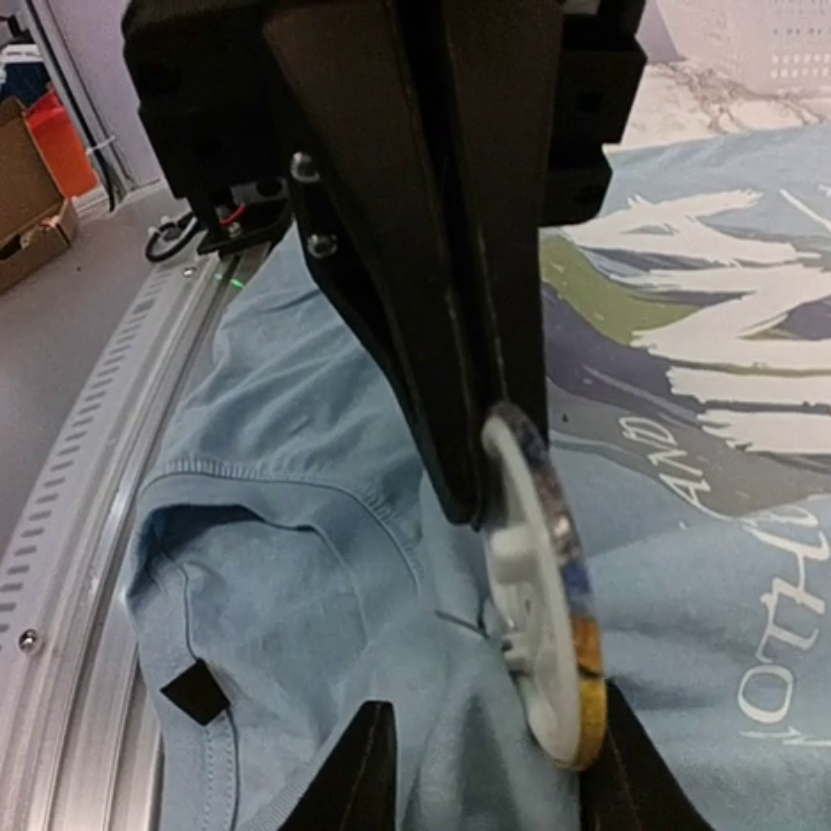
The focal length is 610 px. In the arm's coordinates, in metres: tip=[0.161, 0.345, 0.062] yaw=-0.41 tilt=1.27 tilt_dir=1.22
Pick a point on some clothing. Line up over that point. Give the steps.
Clothing: at (796, 319)
Where the gripper would land: (517, 791)
Offset right in the image: about 0.127 m
Offset up in the image: about 0.157 m
Image right, in the arm's axes = (cos(yaw), sin(yaw)) = (cos(-0.41), sin(-0.41)) = (0.917, -0.399)
Image up, in the arm's axes = (-sin(yaw), cos(yaw)) = (0.399, 0.917)
Move = offset right * image right + offset up * image up = 0.127 * (0.917, -0.399) + 0.157 * (0.399, 0.917) = (0.179, 0.093) m
Goal = tip + move = (0.161, 0.345) + (0.179, 0.093) = (0.340, 0.438) m
Distance to move = sqrt(0.179^2 + 0.093^2) = 0.202 m
Lined up already (within 0.02 m)? 0.202 >= 0.02, so no
